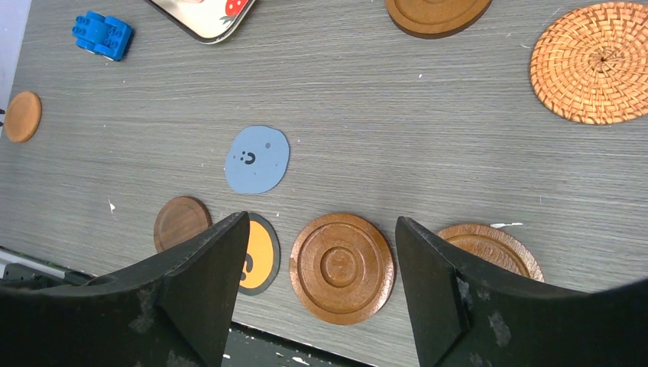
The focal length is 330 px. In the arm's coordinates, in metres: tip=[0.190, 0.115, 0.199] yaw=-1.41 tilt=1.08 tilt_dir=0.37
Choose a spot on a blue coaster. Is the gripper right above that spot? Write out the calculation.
Blue coaster: pixel (260, 152)
Going straight down, the gripper lands at: (394, 230)
Error right in the image ≈ -0.153 m
Error up in the image ≈ 0.092 m
Image right, in the arm's axes = (cos(yaw), sin(yaw)) = (cos(-1.41), sin(-1.41)) = (0.160, -0.987)
Image up, in the arm's axes = (-sin(yaw), cos(yaw)) = (0.987, 0.160)
Move = error right × image right + error up × image up = -0.153 × (0.160, -0.987) + 0.092 × (0.987, 0.160) = (0.066, 0.166) m
Goal = tip + move = (0.190, 0.115) + (0.066, 0.166) = (0.256, 0.281) m
Distance to move = √(0.066² + 0.166²) = 0.179 m
Lined up (within 0.02 m)? 0.179 ≥ 0.02, so no
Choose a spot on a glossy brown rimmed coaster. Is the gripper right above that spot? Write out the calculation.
Glossy brown rimmed coaster: pixel (341, 265)
Going straight down, the gripper lands at: (394, 230)
Error right in the image ≈ -0.053 m
Error up in the image ≈ -0.035 m
Image right, in the arm's axes = (cos(yaw), sin(yaw)) = (cos(-1.41), sin(-1.41)) = (0.160, -0.987)
Image up, in the arm's axes = (-sin(yaw), cos(yaw)) = (0.987, 0.160)
Move = error right × image right + error up × image up = -0.053 × (0.160, -0.987) + (-0.035) × (0.987, 0.160) = (-0.043, 0.047) m
Goal = tip + move = (0.190, 0.115) + (-0.043, 0.047) = (0.147, 0.162) m
Distance to move = √((-0.043)² + 0.047²) = 0.064 m
Lined up (within 0.02 m)? 0.064 ≥ 0.02, so no
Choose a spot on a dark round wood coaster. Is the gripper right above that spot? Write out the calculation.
Dark round wood coaster: pixel (183, 219)
Going straight down, the gripper lands at: (394, 230)
Error right in the image ≈ -0.260 m
Error up in the image ≈ 0.014 m
Image right, in the arm's axes = (cos(yaw), sin(yaw)) = (cos(-1.41), sin(-1.41)) = (0.160, -0.987)
Image up, in the arm's axes = (-sin(yaw), cos(yaw)) = (0.987, 0.160)
Move = error right × image right + error up × image up = -0.260 × (0.160, -0.987) + 0.014 × (0.987, 0.160) = (-0.028, 0.259) m
Goal = tip + move = (0.190, 0.115) + (-0.028, 0.259) = (0.162, 0.374) m
Distance to move = √((-0.028)² + 0.259²) = 0.261 m
Lined up (within 0.02 m)? 0.261 ≥ 0.02, so no
